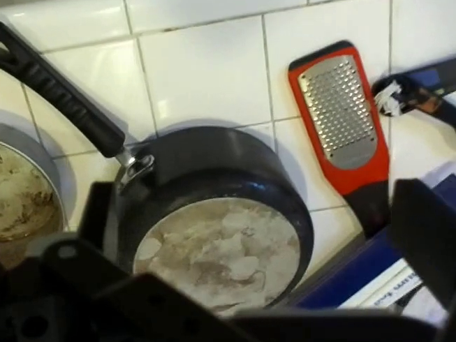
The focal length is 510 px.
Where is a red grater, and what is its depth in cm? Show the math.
Location: (326, 75)
Edge pixels: (316, 153), (381, 130)
Span in the image = √((381 − 316)² + (153 − 130)²) = 69 px
Actual span ≈ 6.4 cm
Depth = focal length × actual span / span in the image = 510 × 6.4 / 69 = 47.3 cm
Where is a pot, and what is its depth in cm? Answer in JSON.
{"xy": [208, 220], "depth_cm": 41.6}
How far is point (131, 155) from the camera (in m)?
0.47
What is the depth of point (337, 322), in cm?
9.4
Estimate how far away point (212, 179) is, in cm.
40.9
